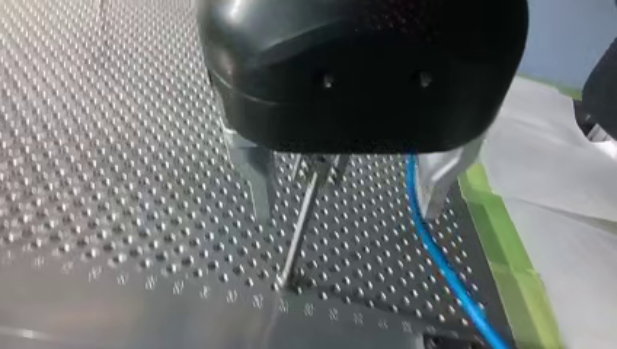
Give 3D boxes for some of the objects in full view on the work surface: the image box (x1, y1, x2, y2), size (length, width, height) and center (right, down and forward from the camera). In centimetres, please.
- silver metal rod: [276, 172, 320, 288]; [0.9, 0.8, 10.7]; [-0.8, 4.6, 32.2] cm

